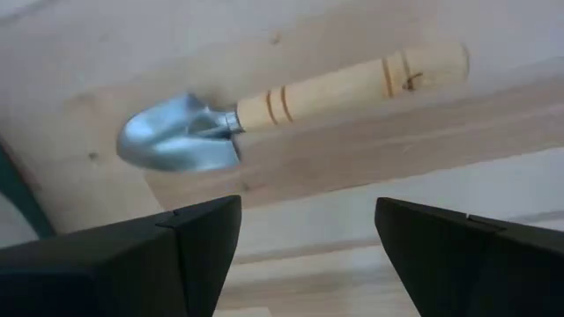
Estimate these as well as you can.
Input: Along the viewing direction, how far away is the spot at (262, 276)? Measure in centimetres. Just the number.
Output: 19.7
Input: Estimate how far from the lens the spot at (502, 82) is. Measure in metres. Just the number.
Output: 0.123
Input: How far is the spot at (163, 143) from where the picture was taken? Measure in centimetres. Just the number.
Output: 14.3
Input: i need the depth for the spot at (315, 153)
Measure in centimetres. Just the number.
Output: 15.0
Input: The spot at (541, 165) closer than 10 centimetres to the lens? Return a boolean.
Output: false
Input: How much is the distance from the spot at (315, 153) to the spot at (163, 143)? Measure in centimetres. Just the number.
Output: 7.7
